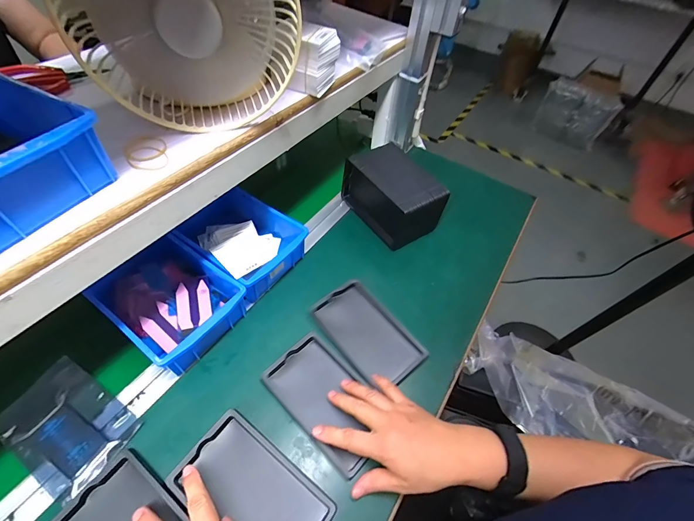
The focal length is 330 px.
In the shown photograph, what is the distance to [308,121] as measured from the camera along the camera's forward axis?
18.11 inches

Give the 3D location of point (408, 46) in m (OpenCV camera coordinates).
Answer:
(0.109, -0.381, 0.592)

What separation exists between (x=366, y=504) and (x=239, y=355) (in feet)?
0.756

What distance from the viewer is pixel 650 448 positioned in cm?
60.2

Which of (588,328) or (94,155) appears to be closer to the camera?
(94,155)

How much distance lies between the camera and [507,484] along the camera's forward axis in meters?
0.336

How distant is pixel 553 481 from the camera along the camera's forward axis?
1.101 ft

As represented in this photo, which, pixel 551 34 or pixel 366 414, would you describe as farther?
pixel 551 34

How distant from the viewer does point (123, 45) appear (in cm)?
31.9

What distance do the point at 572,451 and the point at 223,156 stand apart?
489 millimetres

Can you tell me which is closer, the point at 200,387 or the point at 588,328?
the point at 200,387

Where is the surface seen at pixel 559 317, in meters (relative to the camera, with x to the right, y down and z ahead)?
(0.708, 0.189, 1.106)

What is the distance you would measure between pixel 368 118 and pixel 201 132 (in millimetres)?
454

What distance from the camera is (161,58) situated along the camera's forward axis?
34.0 centimetres

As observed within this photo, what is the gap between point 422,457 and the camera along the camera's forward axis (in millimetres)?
341

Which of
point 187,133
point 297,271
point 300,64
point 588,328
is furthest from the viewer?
point 588,328

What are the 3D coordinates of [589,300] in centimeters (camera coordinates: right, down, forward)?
(70.3, 11.5, 96.2)

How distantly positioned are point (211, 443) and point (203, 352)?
0.364 feet

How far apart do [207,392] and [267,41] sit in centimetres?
41.4

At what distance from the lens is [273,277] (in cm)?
50.3

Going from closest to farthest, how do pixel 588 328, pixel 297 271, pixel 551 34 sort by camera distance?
pixel 297 271
pixel 588 328
pixel 551 34

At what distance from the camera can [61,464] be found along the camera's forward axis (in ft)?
1.159

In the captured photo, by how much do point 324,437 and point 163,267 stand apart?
0.333 meters
